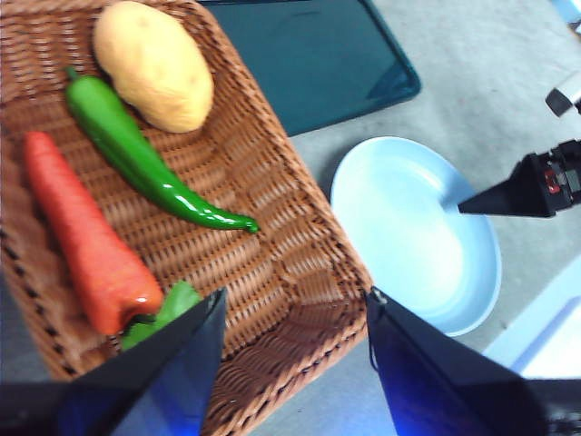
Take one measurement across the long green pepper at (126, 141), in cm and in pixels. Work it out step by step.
Physical size ≈ 14.4 cm
Opposite edges: (67, 87), (222, 229)
Apparent size = sqrt((222 - 67)^2 + (229 - 87)^2) = 210 px
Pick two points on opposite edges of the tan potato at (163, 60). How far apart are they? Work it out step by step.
Physical size ≈ 6.6 cm
Opposite edges: (117, 91), (194, 40)
Apparent size = sqrt((194 - 117)^2 + (91 - 40)^2) = 92 px
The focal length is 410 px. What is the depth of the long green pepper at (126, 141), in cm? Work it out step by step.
Distance from the camera = focal length * physical size / apparent size = 410 * 14.4 / 210 = 28.1 cm
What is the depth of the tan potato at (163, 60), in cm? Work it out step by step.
Distance from the camera = focal length * physical size / apparent size = 410 * 6.6 / 92 = 29.4 cm
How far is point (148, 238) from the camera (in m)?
0.292
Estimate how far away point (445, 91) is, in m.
0.542
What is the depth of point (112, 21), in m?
0.268
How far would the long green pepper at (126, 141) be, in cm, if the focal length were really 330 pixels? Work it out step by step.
Distance from the camera = focal length * physical size / apparent size = 330 * 14.4 / 210 = 22.6 cm
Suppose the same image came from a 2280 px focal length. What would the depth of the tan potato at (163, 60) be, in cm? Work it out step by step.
Distance from the camera = focal length * physical size / apparent size = 2280 * 6.6 / 92 = 163.6 cm
